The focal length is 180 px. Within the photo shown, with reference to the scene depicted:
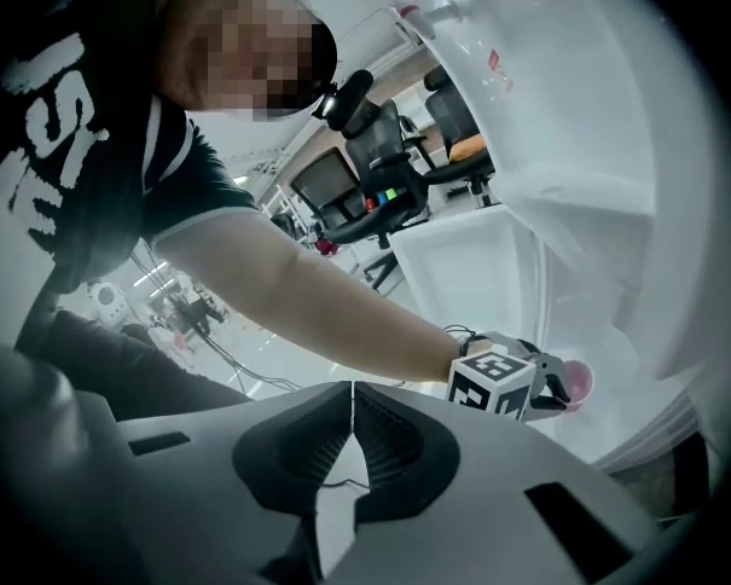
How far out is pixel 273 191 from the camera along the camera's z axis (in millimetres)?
4088

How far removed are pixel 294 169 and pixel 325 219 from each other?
3.337m

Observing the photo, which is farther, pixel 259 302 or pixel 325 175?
pixel 325 175

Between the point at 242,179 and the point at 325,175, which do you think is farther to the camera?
the point at 242,179

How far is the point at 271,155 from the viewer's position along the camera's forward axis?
3073mm

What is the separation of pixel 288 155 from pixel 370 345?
4530 mm

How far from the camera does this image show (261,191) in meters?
4.167

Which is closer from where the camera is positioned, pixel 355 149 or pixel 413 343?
pixel 413 343

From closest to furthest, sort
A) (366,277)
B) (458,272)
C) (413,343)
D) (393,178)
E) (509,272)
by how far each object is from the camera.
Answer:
(413,343) < (509,272) < (458,272) < (393,178) < (366,277)

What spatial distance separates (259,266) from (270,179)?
5142 millimetres

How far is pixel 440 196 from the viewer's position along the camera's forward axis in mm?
2372

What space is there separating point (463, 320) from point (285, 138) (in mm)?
4522

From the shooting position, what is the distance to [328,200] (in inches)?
49.40

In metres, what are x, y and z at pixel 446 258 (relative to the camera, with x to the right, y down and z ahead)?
(0.169, -0.071, 0.361)

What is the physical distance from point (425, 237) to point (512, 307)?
23.4 centimetres

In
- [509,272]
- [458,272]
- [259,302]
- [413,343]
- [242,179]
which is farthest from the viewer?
[242,179]

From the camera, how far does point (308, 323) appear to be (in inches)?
7.45

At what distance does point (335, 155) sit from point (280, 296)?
1198mm

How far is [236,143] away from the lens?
7.098 ft

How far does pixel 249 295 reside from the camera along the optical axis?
172 mm

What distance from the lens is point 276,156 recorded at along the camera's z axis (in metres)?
3.159

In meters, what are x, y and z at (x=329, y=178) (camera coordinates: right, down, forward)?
(-0.244, -0.789, 1.119)

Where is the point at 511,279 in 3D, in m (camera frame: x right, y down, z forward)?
(0.278, -0.023, 0.297)
